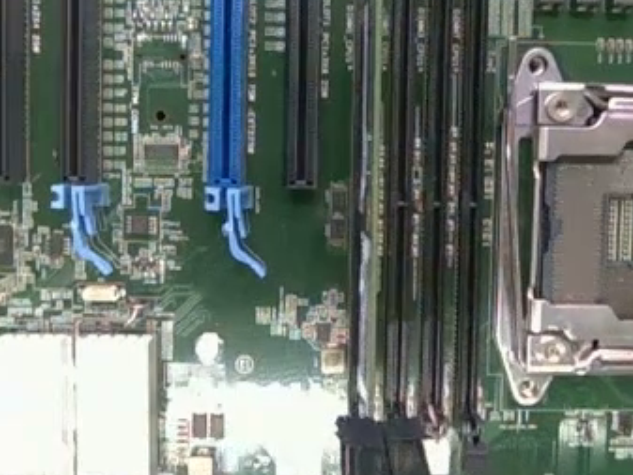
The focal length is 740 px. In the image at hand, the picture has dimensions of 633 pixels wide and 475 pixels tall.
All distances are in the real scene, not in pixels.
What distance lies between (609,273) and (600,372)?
0.096 feet

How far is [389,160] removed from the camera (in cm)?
21.1

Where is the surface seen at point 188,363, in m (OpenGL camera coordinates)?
(-0.037, -0.036, -0.218)

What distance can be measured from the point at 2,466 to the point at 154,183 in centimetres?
8.9

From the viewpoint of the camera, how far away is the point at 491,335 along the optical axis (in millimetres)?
216

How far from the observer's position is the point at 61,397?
209 millimetres

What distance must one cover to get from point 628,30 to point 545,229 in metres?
0.063

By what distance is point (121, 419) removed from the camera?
0.209 metres

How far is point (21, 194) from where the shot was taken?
21.4 cm

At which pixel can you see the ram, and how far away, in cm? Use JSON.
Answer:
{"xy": [363, 166], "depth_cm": 21.1}

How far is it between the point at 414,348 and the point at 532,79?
8.5 cm

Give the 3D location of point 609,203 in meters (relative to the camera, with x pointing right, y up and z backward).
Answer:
(0.085, 0.010, -0.210)

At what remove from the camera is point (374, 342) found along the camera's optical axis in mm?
214

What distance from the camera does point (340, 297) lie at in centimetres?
21.6

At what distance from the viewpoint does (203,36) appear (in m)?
0.210
